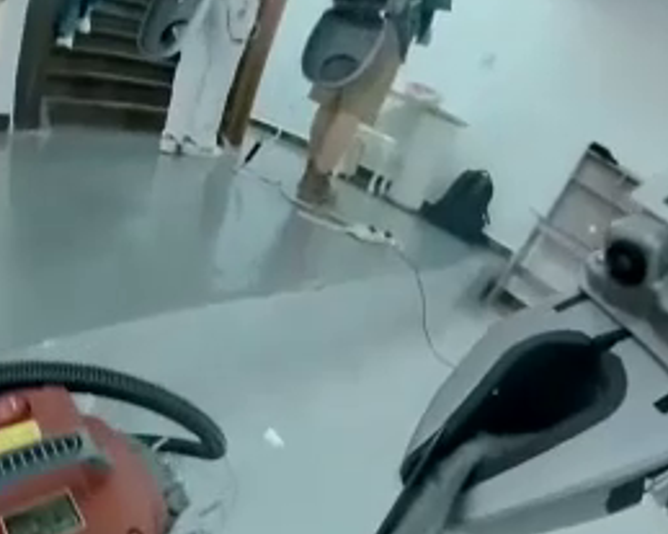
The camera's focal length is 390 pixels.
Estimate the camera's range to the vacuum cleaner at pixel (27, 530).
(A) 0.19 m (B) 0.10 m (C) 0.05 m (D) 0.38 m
A
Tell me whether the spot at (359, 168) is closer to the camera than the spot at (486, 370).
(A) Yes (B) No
B
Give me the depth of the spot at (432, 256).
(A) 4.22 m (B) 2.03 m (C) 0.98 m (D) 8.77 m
B
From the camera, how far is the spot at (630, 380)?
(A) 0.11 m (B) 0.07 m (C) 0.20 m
A
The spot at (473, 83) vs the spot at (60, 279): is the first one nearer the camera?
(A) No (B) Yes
A
